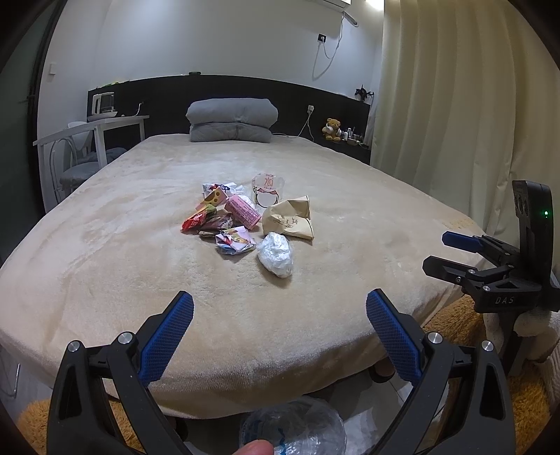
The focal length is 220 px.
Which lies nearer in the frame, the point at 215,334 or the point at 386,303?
the point at 386,303

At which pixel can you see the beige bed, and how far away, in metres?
(140, 265), 0.241 metres

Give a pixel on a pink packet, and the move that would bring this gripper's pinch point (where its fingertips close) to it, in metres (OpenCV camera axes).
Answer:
(243, 211), offset (-0.063, -0.073, 0.227)

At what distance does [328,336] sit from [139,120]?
6.507 feet

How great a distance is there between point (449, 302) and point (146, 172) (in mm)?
966

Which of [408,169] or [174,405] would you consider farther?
[408,169]

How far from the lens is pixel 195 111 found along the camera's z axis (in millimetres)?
1277

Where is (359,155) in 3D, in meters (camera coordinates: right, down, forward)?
(0.827, -0.829, 2.083)

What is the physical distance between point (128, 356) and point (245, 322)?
190 mm

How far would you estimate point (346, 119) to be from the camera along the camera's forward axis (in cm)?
211.3

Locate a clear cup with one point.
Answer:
(267, 189)

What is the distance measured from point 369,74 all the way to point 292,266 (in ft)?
9.084

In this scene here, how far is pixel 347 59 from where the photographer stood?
69.42 inches

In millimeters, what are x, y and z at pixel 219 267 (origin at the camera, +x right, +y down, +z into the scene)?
(-85, 46, 285)

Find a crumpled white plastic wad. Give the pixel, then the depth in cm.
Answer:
[276, 253], 28.1 cm

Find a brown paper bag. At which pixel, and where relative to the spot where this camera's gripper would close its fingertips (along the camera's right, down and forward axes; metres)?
(290, 218), offset (0.016, -0.060, 0.230)

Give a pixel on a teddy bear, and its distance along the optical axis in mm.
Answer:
(333, 129), 2024 mm

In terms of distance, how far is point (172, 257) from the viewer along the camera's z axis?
0.273 metres

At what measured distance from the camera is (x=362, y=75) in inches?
75.52

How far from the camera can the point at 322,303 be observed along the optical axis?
0.901 ft

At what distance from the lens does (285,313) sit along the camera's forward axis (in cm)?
25.4

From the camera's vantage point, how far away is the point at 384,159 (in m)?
1.896

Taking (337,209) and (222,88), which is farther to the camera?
(222,88)
